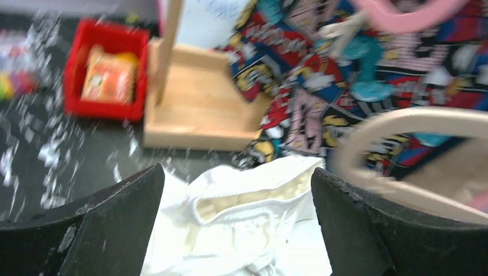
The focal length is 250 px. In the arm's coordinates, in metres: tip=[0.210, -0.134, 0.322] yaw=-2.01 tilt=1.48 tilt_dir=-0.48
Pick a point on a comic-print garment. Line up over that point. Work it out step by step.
Comic-print garment: at (397, 71)
Where the gripper would land: (171, 247)
Gap right in the picture ≈ 0.289 m
Gap up in the picture ≈ 0.245 m
Picture right, in the arm's axes = (cos(yaw), sin(yaw)) = (cos(-2.01), sin(-2.01)) = (-0.425, -0.905)
Picture up, in the arm's axes = (-sin(yaw), cos(yaw)) = (0.905, -0.425)
Move = gap right · picture right + gap up · picture up = 0.289 · (-0.425, -0.905) + 0.245 · (0.905, -0.425) = (0.099, -0.366) m
New position = tip + move = (0.210, -0.134) + (0.099, -0.366) = (0.309, -0.500) m
Length of the move = √(0.099² + (-0.366)²) = 0.379 m
Lined up before moving (within 0.02 m)? 0.379 ≥ 0.02, so no
